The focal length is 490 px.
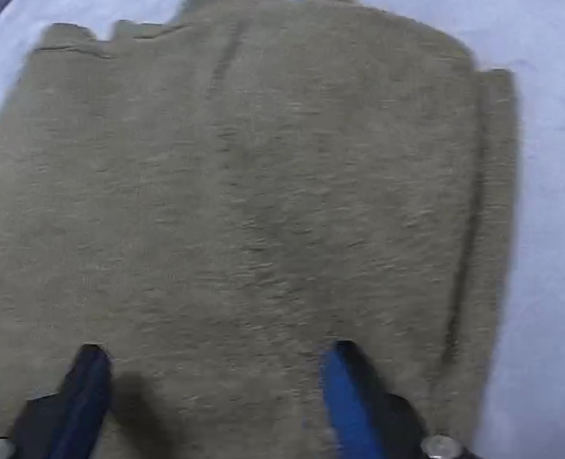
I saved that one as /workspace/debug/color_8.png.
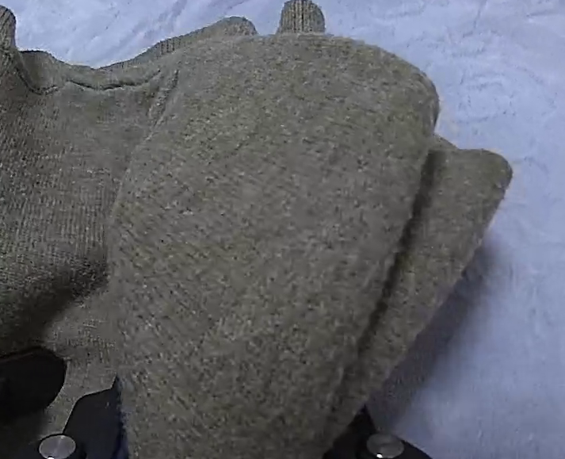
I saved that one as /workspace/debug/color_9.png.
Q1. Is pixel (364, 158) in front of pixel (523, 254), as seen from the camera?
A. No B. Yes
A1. B

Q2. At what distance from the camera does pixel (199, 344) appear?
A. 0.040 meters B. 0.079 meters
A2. B

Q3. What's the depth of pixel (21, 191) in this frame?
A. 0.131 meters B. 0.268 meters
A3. A

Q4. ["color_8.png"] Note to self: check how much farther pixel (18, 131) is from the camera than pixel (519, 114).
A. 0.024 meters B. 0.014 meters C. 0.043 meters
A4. C

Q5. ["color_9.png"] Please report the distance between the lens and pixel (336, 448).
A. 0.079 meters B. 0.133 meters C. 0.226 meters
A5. A

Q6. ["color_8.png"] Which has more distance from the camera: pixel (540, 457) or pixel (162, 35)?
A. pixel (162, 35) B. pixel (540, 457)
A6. A

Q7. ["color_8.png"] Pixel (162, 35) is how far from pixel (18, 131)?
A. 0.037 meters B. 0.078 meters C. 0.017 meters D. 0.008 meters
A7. B

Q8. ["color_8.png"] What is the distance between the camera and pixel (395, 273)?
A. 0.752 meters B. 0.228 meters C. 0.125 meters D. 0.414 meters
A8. C

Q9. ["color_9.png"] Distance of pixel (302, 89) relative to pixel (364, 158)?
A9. 0.024 meters.

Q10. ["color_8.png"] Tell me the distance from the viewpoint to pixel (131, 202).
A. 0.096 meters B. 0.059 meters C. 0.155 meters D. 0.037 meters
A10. C

